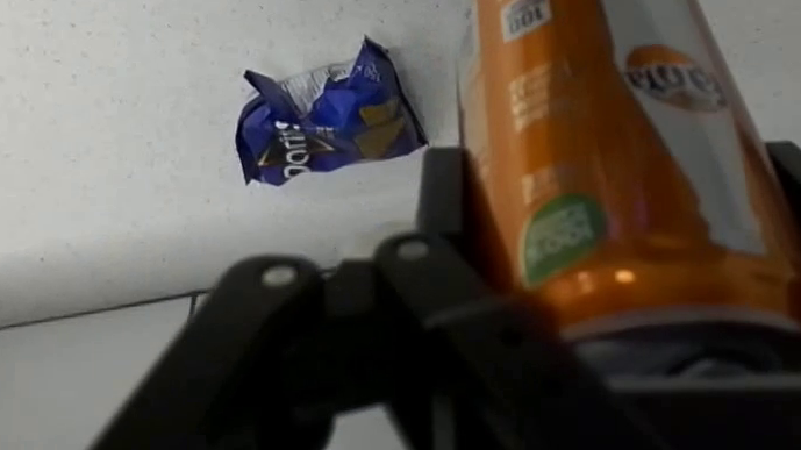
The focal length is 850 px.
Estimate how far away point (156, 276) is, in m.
0.72
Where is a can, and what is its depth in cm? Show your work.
Pixel: (587, 85)
Edges: (467, 154), (755, 131)
Size in pixels = √((755 − 467)² + (154 − 131)²) = 289 px
Physical size ≈ 5.0 cm
Depth = focal length × physical size / size in pixels = 850 × 5.0 / 289 = 14.7 cm
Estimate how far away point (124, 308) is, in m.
0.74
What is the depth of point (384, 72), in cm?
57.3
